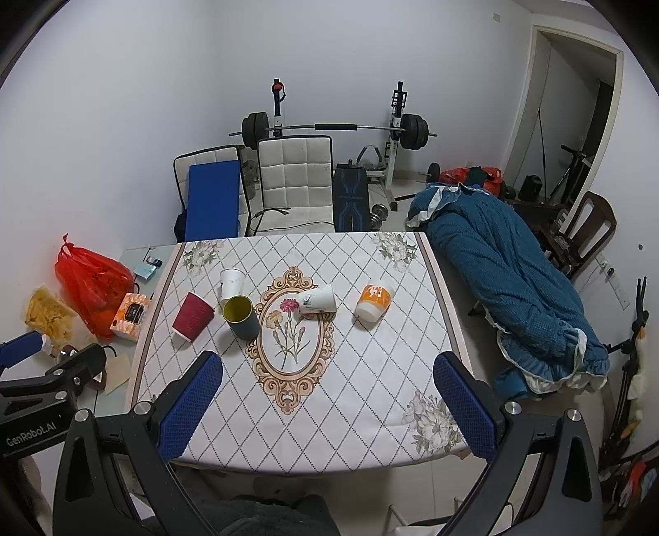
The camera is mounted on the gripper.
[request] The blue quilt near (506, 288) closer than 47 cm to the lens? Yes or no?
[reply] No.
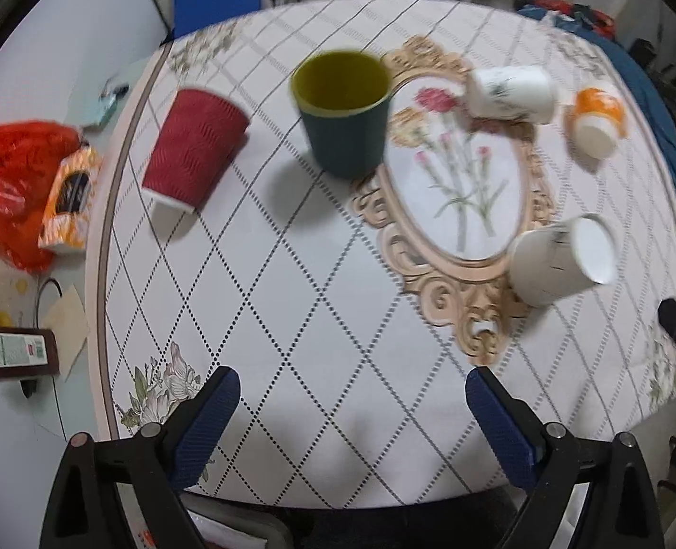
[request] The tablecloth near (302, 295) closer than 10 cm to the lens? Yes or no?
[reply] No.
